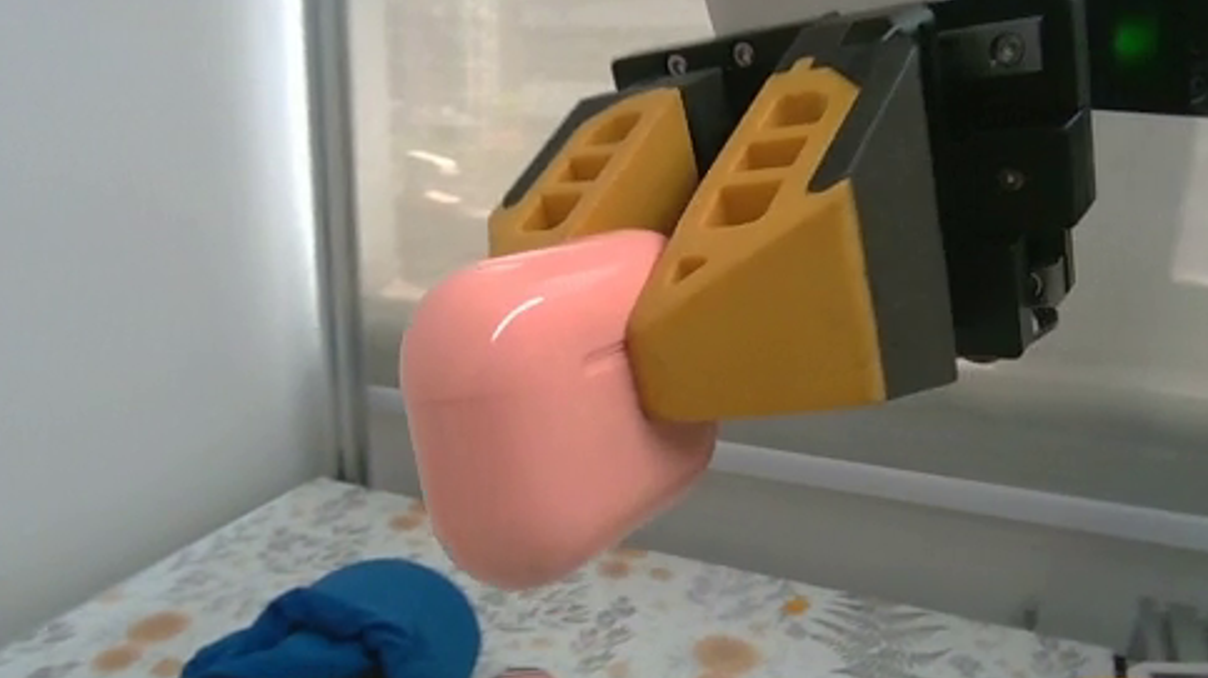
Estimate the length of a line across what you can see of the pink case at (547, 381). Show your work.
Real size ≈ 4.2 cm
Edges: (514, 255), (594, 555)
Size in the image = √((594 − 514)² + (555 − 255)²) = 310 px
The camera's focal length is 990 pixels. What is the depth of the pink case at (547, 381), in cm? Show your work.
Depth = focal length × real size ÷ size in the image = 990 × 4.2 ÷ 310 = 13.4 cm
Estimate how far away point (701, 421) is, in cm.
15.3
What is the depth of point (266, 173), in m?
0.877
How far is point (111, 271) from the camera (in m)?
0.749
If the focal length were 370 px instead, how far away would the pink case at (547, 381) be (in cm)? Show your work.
Depth = focal length × real size ÷ size in the image = 370 × 4.2 ÷ 310 = 5.0 cm
